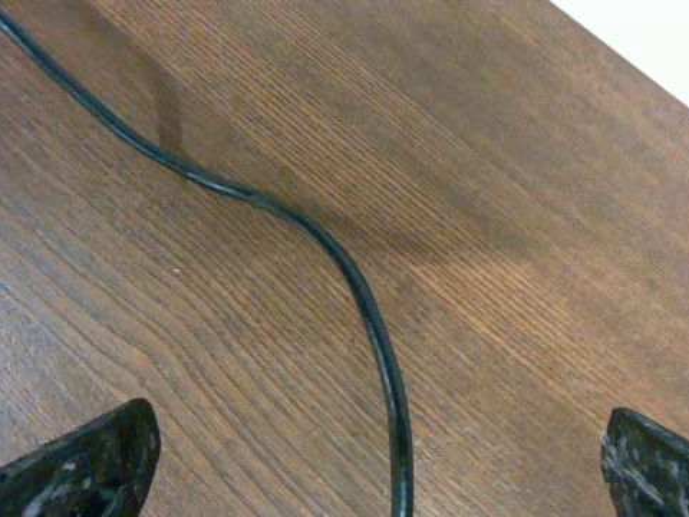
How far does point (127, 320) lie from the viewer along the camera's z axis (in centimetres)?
18.3

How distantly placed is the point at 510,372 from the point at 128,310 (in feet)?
0.487

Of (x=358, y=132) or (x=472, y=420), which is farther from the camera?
(x=358, y=132)

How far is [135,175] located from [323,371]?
0.109m

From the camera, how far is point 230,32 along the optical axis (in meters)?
0.211

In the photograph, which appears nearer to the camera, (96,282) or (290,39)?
(96,282)

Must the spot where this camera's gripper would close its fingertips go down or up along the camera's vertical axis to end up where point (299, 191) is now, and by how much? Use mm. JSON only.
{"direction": "up", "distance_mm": 62}

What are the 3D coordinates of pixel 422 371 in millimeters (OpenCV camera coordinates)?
(30, 43, 177)

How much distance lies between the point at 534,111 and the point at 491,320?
9.7 cm

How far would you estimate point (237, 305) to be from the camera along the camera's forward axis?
0.184m

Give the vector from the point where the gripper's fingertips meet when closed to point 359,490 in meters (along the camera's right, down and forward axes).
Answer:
(-0.002, 0.049, 0.074)

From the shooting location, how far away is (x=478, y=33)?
0.211 meters

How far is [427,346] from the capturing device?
0.589 ft

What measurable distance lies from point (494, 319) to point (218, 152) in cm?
13.2

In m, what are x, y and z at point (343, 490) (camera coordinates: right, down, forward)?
(0.000, 0.084, 0.168)

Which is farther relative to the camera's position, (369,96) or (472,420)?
(369,96)

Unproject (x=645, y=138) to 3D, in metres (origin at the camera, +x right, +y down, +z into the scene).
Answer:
(0.136, -0.054, 0.199)

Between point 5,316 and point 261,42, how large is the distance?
15.0 cm

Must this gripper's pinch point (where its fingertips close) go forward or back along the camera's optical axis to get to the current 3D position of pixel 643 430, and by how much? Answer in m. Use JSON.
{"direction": "back", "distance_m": 0.018}

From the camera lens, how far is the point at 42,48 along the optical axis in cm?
21.0

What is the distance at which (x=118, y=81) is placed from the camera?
20.6 centimetres

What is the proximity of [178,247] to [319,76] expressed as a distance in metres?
0.094

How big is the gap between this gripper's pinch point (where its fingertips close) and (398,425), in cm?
8.2

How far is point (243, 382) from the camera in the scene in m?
0.177

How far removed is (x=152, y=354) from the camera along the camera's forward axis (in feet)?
0.590
